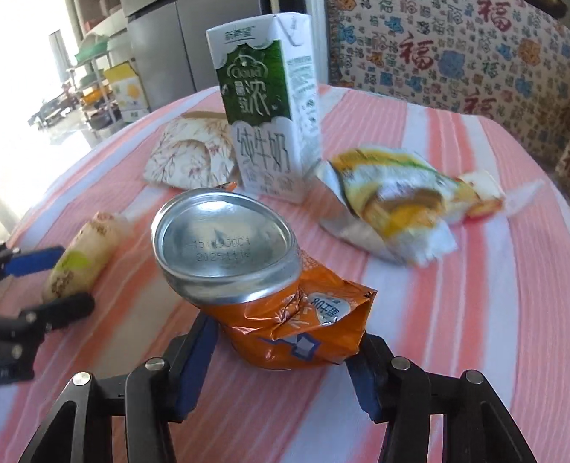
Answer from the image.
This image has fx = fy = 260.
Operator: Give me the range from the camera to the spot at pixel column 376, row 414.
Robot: Somewhere near 5.9 centimetres.
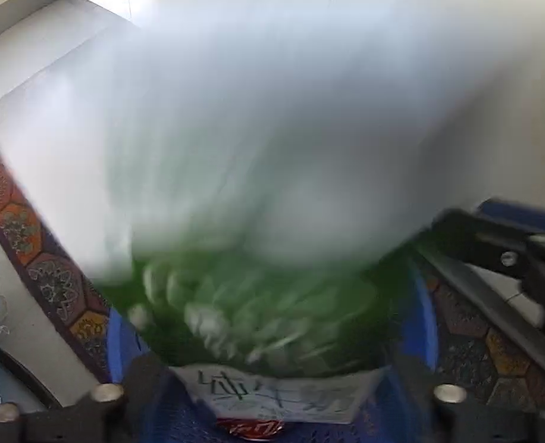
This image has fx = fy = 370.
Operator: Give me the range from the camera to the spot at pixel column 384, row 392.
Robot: Somewhere near 9.2 centimetres.
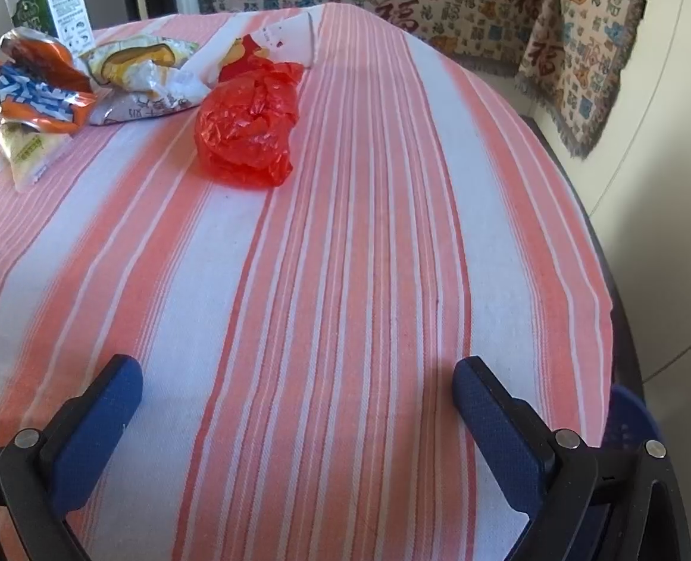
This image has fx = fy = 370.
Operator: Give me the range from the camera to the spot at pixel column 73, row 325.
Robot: Somewhere near 10.3 centimetres.
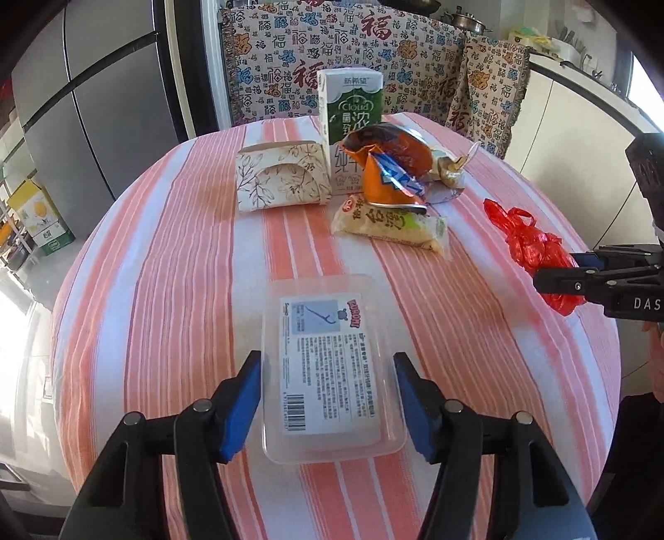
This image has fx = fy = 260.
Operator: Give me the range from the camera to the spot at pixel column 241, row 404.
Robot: Somewhere near 8.1 centimetres.
